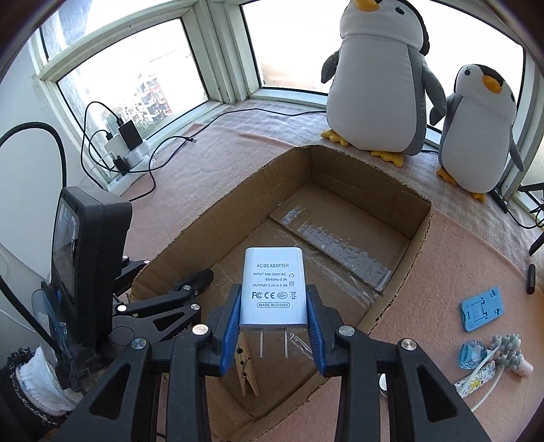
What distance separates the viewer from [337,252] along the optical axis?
8.32 inches

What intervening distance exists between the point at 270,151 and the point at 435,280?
1.025ft

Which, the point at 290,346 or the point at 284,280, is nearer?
the point at 284,280

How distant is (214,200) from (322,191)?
0.501 feet

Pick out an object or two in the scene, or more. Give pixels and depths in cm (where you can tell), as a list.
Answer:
- open box (391, 272)
- wooden clothespin (247, 372): 15.9 cm
- table (442, 272): 17.9 cm

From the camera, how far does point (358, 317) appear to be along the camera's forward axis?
0.570 feet

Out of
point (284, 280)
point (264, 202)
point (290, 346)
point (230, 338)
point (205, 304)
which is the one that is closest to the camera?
point (230, 338)

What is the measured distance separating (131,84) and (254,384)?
63.0 cm

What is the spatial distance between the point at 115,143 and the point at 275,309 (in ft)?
1.58

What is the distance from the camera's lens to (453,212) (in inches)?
8.54

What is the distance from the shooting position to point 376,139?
27.5cm

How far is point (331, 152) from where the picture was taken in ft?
0.72

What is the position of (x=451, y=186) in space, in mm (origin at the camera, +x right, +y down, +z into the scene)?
(289, -82, 242)

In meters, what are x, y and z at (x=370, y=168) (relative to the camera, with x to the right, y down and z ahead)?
(0.101, -0.071, 0.193)

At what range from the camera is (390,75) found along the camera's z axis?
0.622 feet

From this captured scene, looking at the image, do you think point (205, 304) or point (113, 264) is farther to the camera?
point (205, 304)

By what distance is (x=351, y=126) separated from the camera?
0.937 feet

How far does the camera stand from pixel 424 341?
0.483ft
